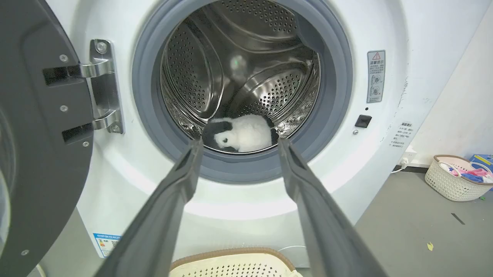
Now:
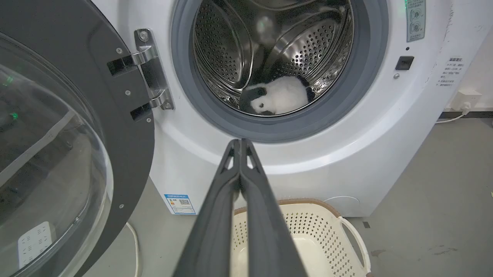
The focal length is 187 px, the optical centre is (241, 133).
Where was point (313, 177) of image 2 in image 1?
[270, 224]
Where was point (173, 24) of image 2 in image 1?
[139, 42]
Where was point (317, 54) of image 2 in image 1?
[283, 98]
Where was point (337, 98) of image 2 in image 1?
[301, 145]
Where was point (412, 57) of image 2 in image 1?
[370, 117]
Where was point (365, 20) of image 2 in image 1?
[332, 77]
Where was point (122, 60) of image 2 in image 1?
[66, 69]
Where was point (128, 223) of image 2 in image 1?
[38, 265]
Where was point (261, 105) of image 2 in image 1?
[225, 140]
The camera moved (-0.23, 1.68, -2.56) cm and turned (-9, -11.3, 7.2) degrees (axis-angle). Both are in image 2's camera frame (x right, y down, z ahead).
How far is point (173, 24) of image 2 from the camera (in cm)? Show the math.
In image 1: (139, 42)
Lens distortion: small
With the camera's turn undone = (139, 42) rotated by (9, 11.3, -7.2) degrees = (164, 25)
Shift in x = 164 - 173 = -9 px, too small to triangulate
Estimated depth: about 27.9 cm
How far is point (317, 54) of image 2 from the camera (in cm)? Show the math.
In image 1: (283, 98)
Lens distortion: small
With the camera's turn undone = (283, 98) rotated by (9, 11.3, -7.2) degrees = (320, 55)
Shift in x = 320 - 317 = 3 px, too small to triangulate
Estimated depth: about 59.5 cm
